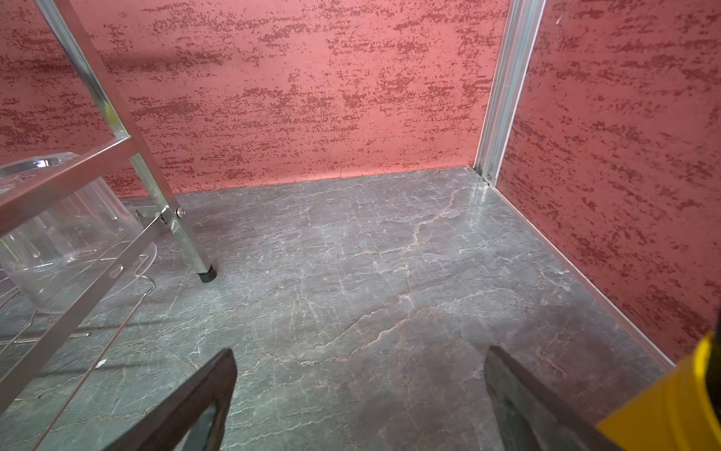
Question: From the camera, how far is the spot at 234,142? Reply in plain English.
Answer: The distance from the camera to the spot at 234,142 is 43.2 centimetres.

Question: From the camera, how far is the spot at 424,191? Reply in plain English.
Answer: The distance from the camera to the spot at 424,191 is 40.0 centimetres.

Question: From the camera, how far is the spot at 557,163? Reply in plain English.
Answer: The distance from the camera to the spot at 557,163 is 34.4 centimetres.

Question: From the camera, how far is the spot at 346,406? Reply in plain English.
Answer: The distance from the camera to the spot at 346,406 is 18.2 centimetres.

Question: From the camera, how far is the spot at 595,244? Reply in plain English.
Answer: The distance from the camera to the spot at 595,244 is 30.2 centimetres.

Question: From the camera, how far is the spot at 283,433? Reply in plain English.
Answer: The distance from the camera to the spot at 283,433 is 17.2 centimetres.

